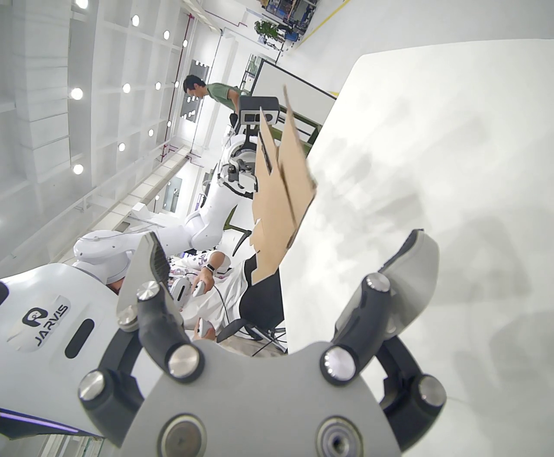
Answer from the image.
Estimate the depth separation of point (404, 23) relative to point (267, 301). Use meters. Number only. -> 0.48
What depth would a depth sensor at the camera report for point (226, 306), in meters? Number only. -> 1.01
For my depth test, please say which of point (55, 70) and point (102, 164) is the farther object. -> point (102, 164)
Is point (426, 20) further back in the scene than point (320, 168)? -> yep
How far are point (102, 164) and point (320, 168) from each other, in meters? Number only. -> 6.45
Please estimate how far point (426, 20) lies from point (404, 23). Use meters. Number only. -> 0.26
How far is point (55, 70) located from point (267, 301), in meters? Number only. -> 5.39
